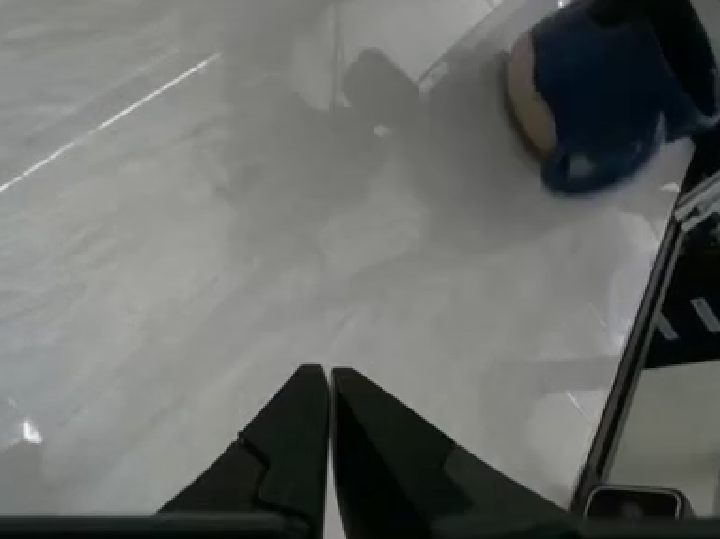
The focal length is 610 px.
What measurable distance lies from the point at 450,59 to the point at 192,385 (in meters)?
0.276

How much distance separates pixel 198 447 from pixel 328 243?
0.373 feet

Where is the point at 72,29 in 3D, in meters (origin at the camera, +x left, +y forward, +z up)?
(0.112, 0.226, 0.094)

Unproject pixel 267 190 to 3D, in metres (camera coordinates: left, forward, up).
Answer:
(0.042, 0.271, 0.035)

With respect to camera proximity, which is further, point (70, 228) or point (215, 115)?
point (215, 115)

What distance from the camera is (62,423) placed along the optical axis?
0.188 metres

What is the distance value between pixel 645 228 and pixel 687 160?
140 mm

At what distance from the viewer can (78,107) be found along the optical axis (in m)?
0.218

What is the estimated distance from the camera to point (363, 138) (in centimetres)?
32.4

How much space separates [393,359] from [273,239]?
8.6 cm

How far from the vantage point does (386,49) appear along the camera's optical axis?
358 mm

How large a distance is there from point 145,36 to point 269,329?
134mm

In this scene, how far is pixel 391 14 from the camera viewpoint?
1.219 ft

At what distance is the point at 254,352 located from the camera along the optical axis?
0.805ft

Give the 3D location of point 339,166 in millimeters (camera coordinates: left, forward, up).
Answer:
(11, 306, 51)

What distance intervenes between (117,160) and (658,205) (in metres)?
0.465

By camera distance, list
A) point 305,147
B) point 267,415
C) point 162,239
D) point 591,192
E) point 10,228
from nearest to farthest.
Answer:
point 267,415, point 10,228, point 162,239, point 305,147, point 591,192

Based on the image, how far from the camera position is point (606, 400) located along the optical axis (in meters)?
0.420

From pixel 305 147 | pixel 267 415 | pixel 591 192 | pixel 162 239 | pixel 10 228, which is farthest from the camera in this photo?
pixel 591 192

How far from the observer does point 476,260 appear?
0.365m

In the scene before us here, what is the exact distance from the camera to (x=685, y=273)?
2.233ft

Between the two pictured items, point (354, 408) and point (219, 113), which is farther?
point (219, 113)

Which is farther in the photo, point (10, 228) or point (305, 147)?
point (305, 147)
